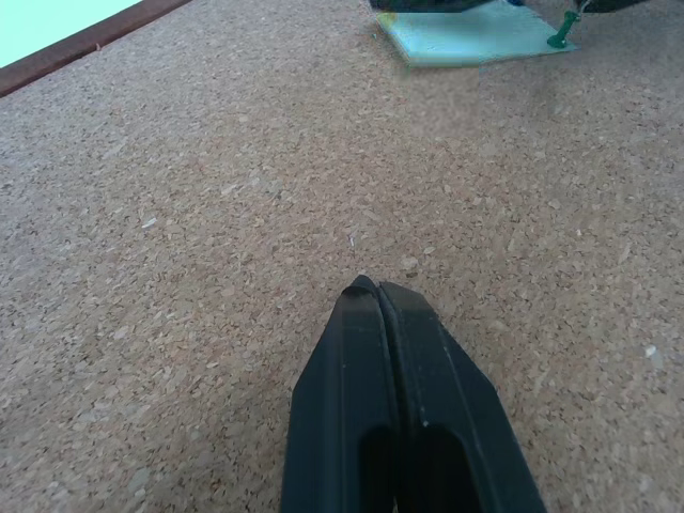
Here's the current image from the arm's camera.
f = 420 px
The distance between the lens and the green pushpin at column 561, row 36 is 16.8 cm.
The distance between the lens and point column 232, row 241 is 12.0 cm.
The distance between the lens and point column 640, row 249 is 11.2 cm.
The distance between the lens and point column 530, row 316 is 10.2 cm.
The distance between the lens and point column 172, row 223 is 12.5 cm.
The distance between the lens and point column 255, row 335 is 10.3 cm.
